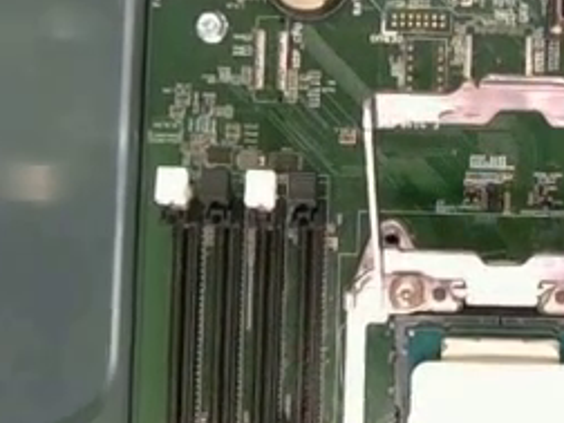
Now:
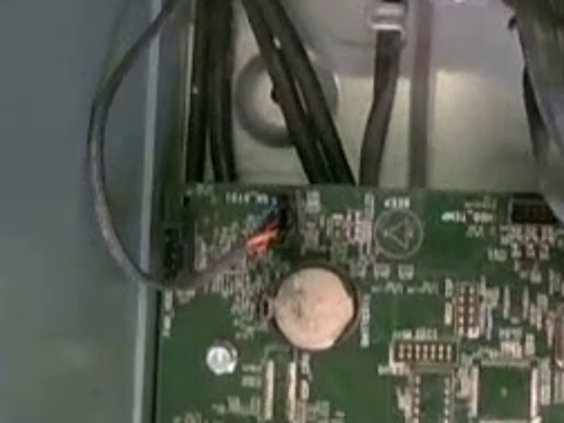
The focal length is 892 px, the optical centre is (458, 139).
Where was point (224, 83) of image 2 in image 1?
out of view
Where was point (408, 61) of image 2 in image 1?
out of view
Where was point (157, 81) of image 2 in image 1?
out of view
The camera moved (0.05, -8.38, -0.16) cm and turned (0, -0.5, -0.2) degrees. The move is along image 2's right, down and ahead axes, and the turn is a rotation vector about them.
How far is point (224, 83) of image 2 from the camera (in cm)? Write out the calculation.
Same point in image 1: out of view, so can't triangulate
Depth ≈ 24.4 cm
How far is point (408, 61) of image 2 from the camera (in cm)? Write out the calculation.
Same point in image 1: out of view, so can't triangulate
Depth ≈ 24.5 cm
